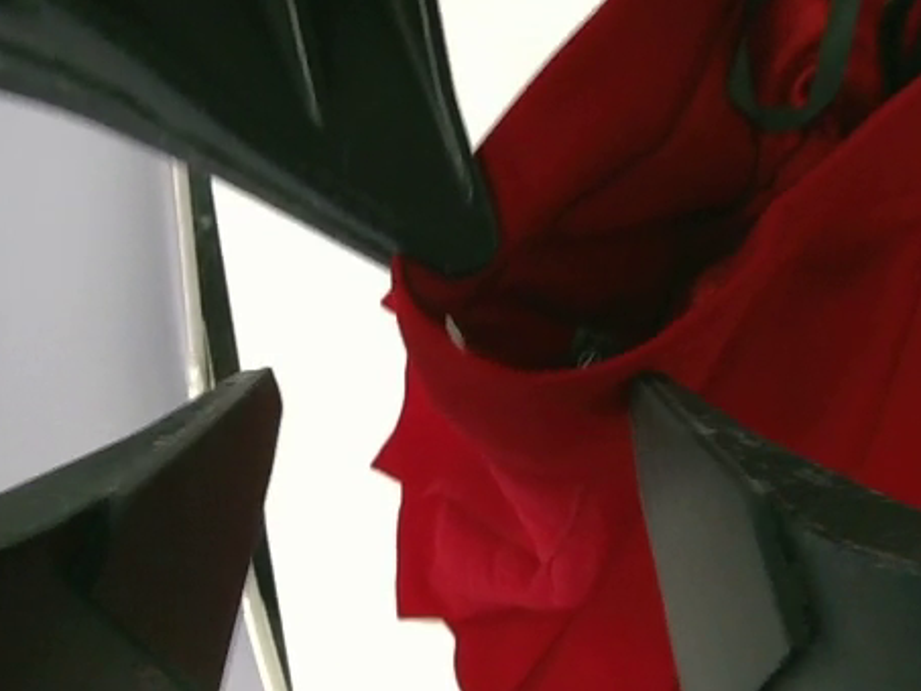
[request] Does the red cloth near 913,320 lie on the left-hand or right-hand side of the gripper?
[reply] right
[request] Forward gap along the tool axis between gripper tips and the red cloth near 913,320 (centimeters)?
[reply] 7.6 centimeters
